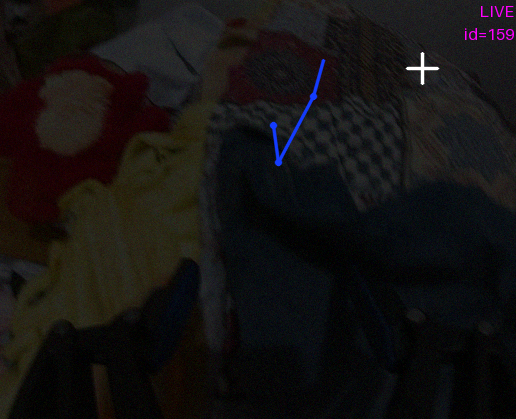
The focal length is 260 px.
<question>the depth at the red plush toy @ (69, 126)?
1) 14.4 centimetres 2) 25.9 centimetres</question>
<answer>2</answer>
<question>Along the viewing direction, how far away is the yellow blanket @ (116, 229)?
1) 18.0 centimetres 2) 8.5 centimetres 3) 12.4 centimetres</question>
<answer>1</answer>
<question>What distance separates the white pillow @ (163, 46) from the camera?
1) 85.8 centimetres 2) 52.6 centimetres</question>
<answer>2</answer>
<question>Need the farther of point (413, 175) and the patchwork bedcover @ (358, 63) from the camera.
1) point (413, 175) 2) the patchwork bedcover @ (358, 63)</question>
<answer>2</answer>
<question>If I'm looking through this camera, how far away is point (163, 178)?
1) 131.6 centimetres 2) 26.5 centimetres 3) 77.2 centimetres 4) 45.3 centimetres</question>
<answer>2</answer>
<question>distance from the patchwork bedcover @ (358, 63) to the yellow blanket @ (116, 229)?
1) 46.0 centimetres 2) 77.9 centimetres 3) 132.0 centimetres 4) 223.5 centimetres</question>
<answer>1</answer>
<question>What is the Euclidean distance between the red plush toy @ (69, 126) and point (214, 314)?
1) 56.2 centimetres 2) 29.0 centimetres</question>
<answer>2</answer>
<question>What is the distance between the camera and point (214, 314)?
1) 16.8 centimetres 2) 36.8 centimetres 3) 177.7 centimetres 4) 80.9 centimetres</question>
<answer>1</answer>
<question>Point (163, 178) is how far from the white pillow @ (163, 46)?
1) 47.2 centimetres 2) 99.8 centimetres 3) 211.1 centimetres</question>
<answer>1</answer>
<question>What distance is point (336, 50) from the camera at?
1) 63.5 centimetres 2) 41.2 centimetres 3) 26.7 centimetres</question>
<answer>2</answer>
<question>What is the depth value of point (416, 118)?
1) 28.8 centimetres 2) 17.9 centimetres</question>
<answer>1</answer>
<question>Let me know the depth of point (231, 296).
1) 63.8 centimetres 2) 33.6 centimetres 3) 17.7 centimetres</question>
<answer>3</answer>
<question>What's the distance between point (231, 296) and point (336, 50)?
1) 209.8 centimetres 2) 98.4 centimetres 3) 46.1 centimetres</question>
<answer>3</answer>
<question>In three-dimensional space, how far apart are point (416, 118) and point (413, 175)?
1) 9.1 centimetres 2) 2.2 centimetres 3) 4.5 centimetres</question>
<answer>1</answer>
